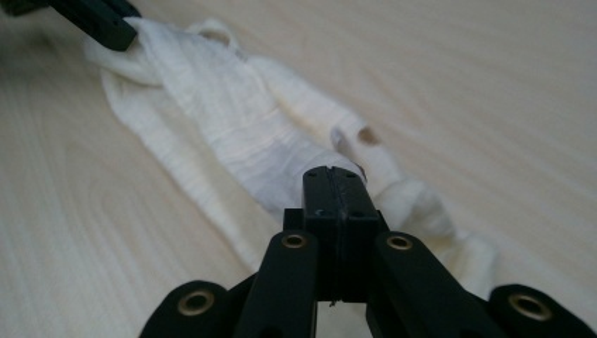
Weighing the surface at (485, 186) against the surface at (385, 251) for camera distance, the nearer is the surface at (385, 251).
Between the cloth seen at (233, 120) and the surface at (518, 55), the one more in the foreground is the cloth seen at (233, 120).
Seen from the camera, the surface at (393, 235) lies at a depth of 7.2 centimeters.
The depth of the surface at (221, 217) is 16.2 centimeters.
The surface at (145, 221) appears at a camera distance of 16.3 centimeters.
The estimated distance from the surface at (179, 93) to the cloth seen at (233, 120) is 3.8 centimeters.
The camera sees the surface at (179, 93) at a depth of 18.2 centimeters.
